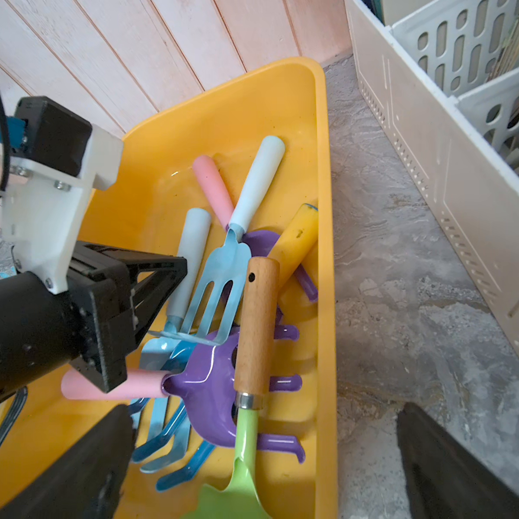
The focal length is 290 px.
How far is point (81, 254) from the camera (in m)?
0.180
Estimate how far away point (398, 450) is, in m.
0.164
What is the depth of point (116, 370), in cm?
17.5
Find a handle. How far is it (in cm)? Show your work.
Location: (271, 152)
Edges: (237, 225), (277, 137)
Apparent span = √((277 − 237)² + (225 − 137)²) = 97 px
Physical span ≈ 9.7 cm
Distance = focal length × physical span ÷ apparent span = 290 × 9.7 ÷ 97 = 29.0 cm
